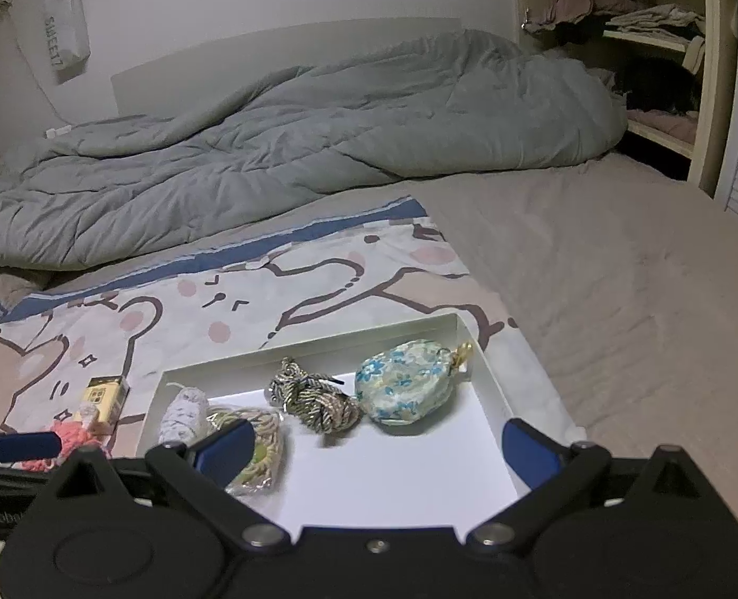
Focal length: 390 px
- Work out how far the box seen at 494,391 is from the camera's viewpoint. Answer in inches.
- roughly 11.9 inches
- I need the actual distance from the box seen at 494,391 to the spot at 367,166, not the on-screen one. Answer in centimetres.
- roughly 61.0 centimetres
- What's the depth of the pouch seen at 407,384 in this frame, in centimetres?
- roughly 32.7 centimetres
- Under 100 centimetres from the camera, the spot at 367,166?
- yes
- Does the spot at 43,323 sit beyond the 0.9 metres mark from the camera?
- no
